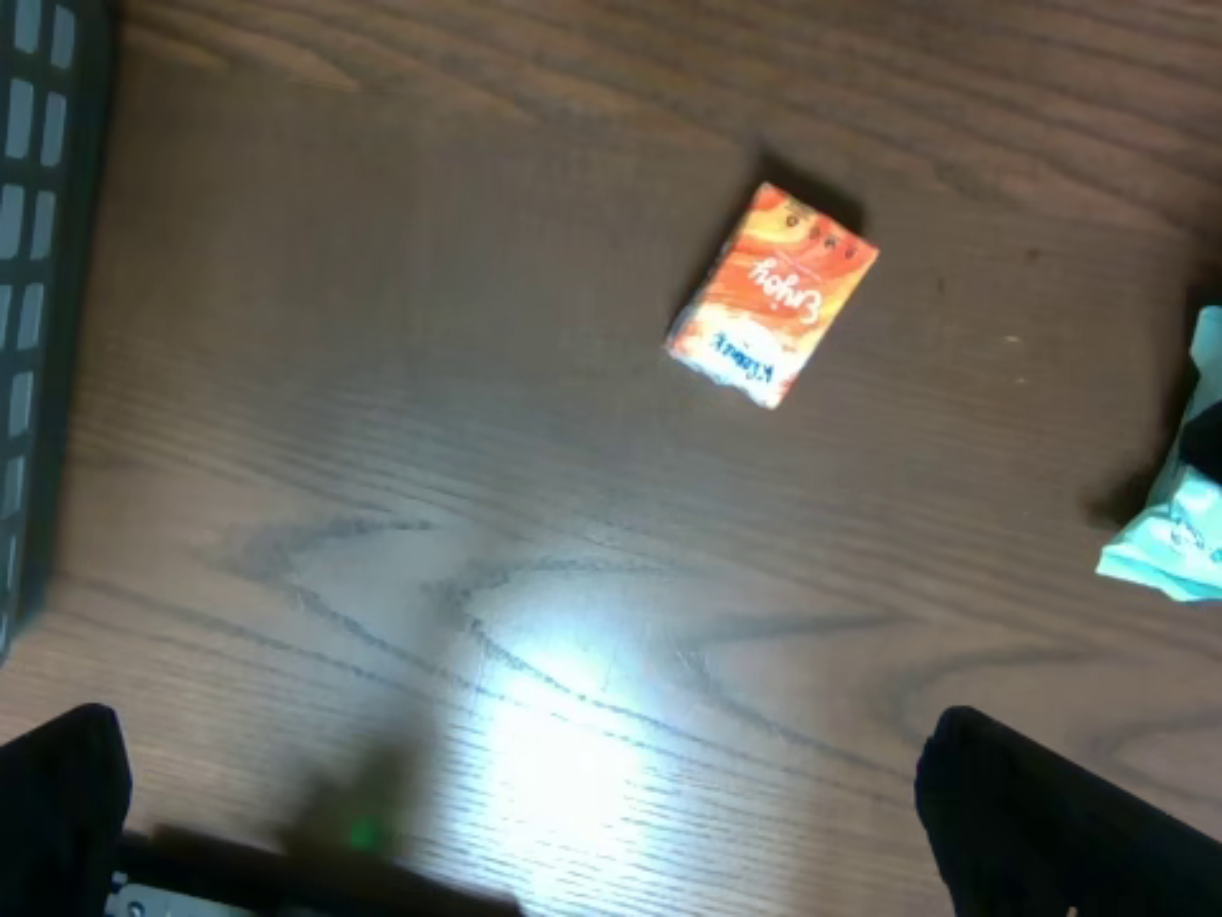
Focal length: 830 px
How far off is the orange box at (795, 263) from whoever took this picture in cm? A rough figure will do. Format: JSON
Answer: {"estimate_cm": 31}
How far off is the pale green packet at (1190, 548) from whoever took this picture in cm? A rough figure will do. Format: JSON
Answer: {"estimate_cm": 33}
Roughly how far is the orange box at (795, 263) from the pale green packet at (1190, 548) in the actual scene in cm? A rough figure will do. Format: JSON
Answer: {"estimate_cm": 20}
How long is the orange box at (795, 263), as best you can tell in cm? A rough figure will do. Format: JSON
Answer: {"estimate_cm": 7}
